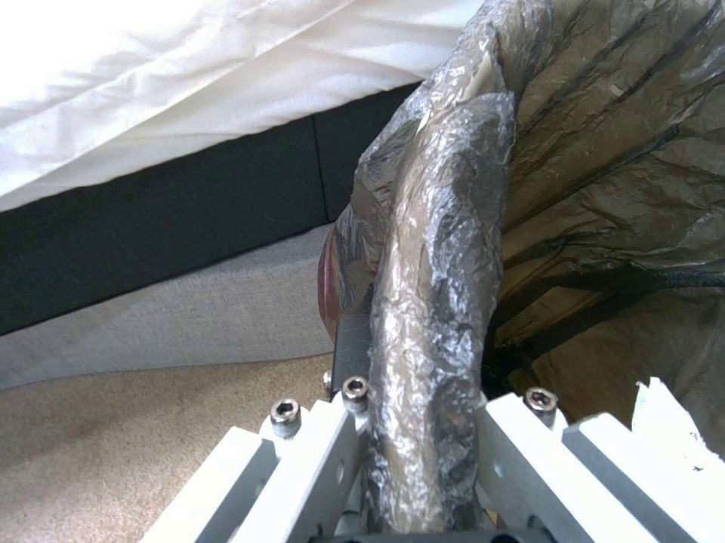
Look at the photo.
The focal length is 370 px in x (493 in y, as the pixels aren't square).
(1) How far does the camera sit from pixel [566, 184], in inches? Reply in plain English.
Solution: 8.2 inches from the camera.
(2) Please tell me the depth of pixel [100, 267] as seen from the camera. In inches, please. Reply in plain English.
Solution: About 17.8 inches from the camera.
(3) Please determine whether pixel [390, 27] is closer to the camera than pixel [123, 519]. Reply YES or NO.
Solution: YES
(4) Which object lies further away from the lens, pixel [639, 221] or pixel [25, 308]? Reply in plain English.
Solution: I think pixel [25, 308].
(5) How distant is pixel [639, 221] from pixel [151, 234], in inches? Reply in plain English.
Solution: About 18.7 inches, straight-line.
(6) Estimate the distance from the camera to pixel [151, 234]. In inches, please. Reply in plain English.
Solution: I'd say 17.3 inches.
